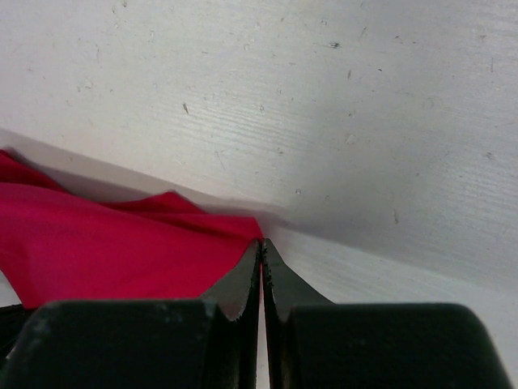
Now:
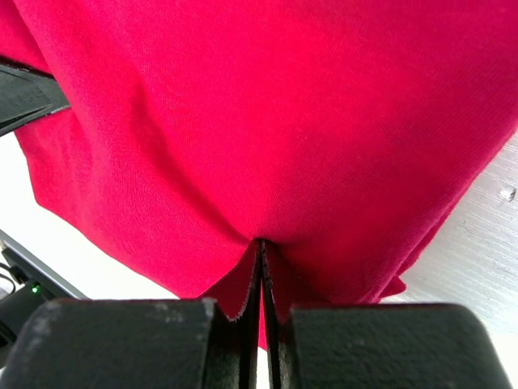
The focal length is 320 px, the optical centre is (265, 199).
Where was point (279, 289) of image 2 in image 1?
on the gripper
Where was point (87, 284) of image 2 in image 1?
hidden
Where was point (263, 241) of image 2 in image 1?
moved
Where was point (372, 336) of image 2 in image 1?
on the gripper
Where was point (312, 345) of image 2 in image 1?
on the gripper
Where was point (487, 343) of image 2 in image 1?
on the gripper
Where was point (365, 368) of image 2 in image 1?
on the gripper
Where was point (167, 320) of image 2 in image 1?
on the gripper
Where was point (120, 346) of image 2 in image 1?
on the gripper
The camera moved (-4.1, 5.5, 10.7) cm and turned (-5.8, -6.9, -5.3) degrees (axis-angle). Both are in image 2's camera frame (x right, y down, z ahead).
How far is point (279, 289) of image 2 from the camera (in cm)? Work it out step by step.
Same point in image 1: it moves with the camera, so can't triangulate
Depth by eye ≈ 8.8 cm
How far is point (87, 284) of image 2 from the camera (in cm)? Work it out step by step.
Same point in image 1: hidden, so can't triangulate
Depth by eye ≈ 37.5 cm
